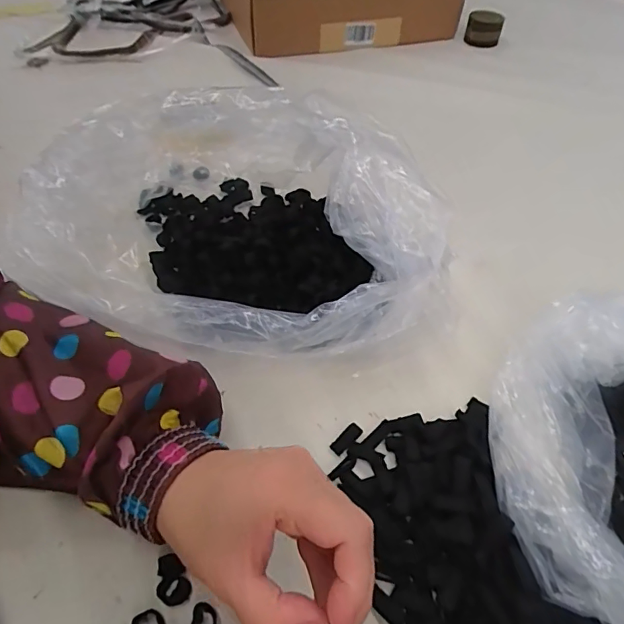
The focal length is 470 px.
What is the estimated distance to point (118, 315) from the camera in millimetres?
314

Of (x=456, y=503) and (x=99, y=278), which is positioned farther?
(x=99, y=278)

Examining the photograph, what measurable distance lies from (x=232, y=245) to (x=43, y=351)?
0.182 m

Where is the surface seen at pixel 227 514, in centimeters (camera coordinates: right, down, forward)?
(-3.7, 8.9, 20.6)

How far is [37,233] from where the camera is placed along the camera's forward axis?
0.386 m

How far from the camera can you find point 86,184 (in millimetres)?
421

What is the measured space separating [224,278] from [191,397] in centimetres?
15.3

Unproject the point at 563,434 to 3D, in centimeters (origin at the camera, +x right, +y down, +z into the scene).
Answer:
(17.1, 8.3, 31.6)

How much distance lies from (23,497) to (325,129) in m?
0.345

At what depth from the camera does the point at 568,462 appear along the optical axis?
309 millimetres

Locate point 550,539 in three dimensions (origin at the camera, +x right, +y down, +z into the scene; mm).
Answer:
(132, 126, 257)

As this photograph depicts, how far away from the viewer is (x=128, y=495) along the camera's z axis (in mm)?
229

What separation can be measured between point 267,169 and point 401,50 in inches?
17.86

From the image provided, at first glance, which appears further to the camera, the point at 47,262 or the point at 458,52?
the point at 458,52

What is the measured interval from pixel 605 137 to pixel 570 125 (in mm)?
47

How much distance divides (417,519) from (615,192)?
1.623 feet

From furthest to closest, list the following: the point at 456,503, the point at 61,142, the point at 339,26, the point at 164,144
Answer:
the point at 339,26 → the point at 164,144 → the point at 61,142 → the point at 456,503

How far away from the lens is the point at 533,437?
321 mm

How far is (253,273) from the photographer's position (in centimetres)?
39.6

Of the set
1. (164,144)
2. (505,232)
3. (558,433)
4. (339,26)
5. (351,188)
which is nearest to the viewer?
(558,433)

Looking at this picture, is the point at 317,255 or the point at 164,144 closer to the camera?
the point at 317,255

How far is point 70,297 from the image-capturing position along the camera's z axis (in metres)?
0.327

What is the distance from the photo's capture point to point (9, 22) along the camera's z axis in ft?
2.678
